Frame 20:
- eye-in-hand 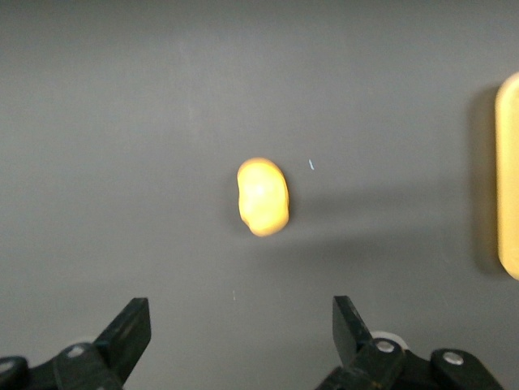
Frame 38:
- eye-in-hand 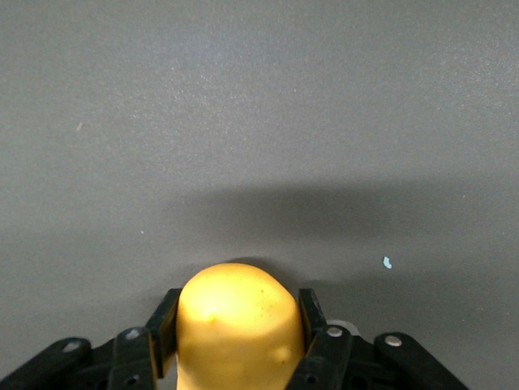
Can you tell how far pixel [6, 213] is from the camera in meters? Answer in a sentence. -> The camera depth at pixel [6, 213] is 0.17 m.
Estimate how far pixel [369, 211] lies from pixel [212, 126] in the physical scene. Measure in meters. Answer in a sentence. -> In the real scene, pixel [212, 126] and pixel [369, 211] are separated by 0.09 m, point to point.
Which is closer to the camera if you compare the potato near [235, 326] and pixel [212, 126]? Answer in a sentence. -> In this photo, of the potato near [235, 326] and pixel [212, 126], the one closer to the camera is the potato near [235, 326].
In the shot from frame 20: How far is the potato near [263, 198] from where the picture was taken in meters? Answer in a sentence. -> From where the picture was taken, the potato near [263, 198] is about 0.39 m away.
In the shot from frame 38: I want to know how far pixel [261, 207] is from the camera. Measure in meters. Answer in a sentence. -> The picture puts pixel [261, 207] at a depth of 0.16 m.
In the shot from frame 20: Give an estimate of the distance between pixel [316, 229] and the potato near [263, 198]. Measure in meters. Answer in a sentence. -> The actual distance between pixel [316, 229] and the potato near [263, 198] is close to 0.10 m.
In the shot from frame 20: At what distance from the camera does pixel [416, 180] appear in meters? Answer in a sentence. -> The distance between the camera and pixel [416, 180] comes out to 0.43 m.
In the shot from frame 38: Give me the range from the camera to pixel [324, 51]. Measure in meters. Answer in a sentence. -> The range from the camera to pixel [324, 51] is 0.15 m.
